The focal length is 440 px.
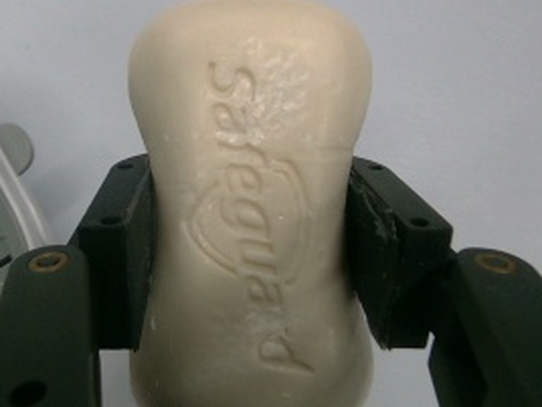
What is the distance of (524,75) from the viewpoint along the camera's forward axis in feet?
0.800

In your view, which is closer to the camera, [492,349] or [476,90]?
[492,349]

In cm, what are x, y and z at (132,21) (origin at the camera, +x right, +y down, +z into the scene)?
(-6.7, -8.8, 20.4)

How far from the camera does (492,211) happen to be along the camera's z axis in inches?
9.04

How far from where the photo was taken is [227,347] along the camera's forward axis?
74mm

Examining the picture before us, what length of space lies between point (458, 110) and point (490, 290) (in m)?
0.184

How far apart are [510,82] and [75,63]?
21.9 cm

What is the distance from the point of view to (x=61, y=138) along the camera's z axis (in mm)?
189

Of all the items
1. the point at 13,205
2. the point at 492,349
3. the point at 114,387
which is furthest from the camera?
the point at 114,387

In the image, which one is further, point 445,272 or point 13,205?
point 13,205

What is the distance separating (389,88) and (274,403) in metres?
0.187

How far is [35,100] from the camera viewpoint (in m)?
0.189

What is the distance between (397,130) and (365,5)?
0.068 meters

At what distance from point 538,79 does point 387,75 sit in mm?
83

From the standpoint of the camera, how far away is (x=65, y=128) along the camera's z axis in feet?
0.625

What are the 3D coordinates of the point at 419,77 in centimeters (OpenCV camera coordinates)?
(7.4, -6.4, 23.2)

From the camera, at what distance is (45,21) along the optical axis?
0.195m

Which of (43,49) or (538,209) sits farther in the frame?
(538,209)

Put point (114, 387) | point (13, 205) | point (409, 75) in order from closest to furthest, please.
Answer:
1. point (13, 205)
2. point (114, 387)
3. point (409, 75)

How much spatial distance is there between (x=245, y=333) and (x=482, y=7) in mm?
240

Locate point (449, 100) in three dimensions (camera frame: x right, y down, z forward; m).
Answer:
(0.089, -0.052, 0.233)

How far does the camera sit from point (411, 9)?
0.775 ft

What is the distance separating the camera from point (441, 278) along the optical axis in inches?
3.08
